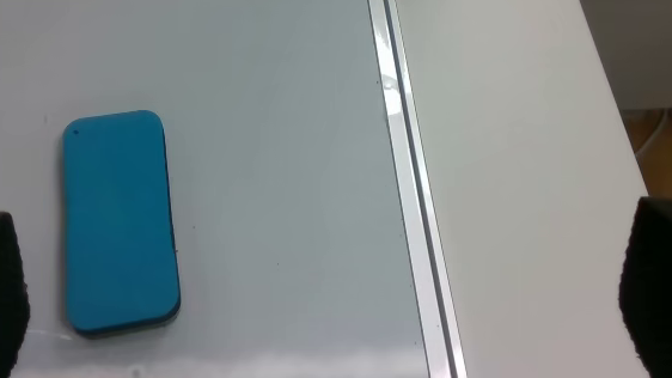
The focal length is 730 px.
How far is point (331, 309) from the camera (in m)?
0.38
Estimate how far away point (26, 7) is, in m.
0.49
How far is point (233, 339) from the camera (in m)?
0.37
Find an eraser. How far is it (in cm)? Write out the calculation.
Pixel: (120, 220)
Endpoints: (103, 116), (125, 329)
Span in pixels = sqrt((125 - 103)^2 + (329 - 116)^2) = 214 px
True span ≈ 12.0 cm
Depth = focal length * true span / span in pixels = 730 * 12.0 / 214 = 40.9 cm
